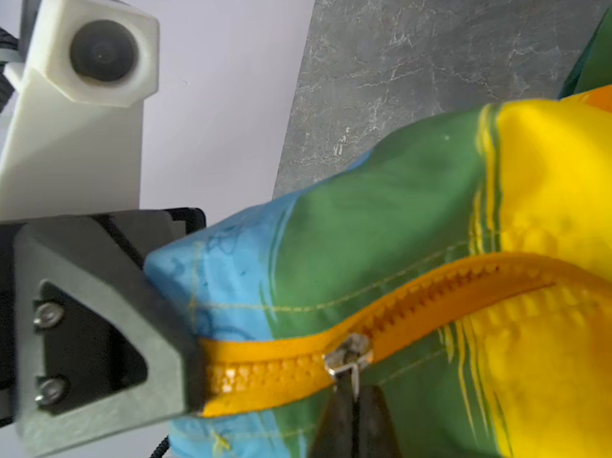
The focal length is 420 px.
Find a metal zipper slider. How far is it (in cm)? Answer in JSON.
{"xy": [348, 360], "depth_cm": 9.5}
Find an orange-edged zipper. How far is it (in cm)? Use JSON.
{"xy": [261, 375], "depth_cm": 9.7}
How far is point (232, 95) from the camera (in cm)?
56.5
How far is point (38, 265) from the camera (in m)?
0.121
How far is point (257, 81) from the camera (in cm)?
57.5
